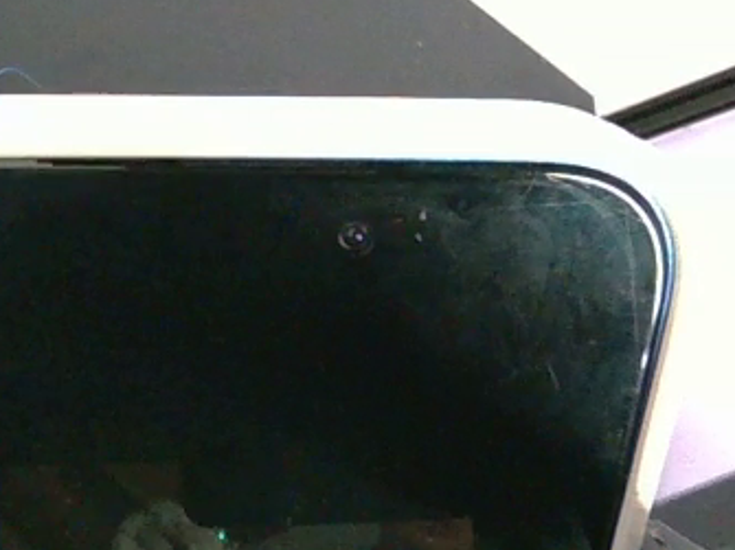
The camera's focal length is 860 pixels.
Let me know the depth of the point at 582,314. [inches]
roughly 3.1 inches

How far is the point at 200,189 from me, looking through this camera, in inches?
roughly 2.7 inches

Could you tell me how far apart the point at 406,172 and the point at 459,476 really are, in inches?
roughly 1.2 inches

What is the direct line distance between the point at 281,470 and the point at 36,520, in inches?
roughly 0.9 inches

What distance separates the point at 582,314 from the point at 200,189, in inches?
roughly 1.4 inches

